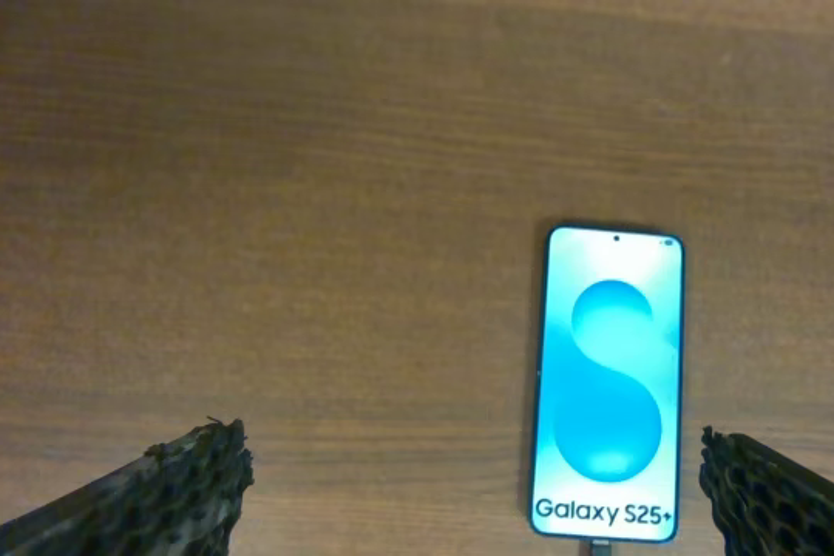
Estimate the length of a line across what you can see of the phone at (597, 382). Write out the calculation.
Actual span ~ 7.5 cm
Edge pixels: (538, 379), (680, 387)
Span in pixels = sqrt((680 - 538)**2 + (387 - 379)**2) = 142 px
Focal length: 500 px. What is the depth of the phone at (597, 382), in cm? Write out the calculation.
Distance from the camera = focal length * actual span / span in pixels = 500 * 7.5 / 142 = 26.4 cm
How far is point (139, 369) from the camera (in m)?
0.26
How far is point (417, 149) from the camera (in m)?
0.28
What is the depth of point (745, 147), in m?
0.29
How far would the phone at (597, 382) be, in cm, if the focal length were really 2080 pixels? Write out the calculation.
Distance from the camera = focal length * actual span / span in pixels = 2080 * 7.5 / 142 = 109.9 cm
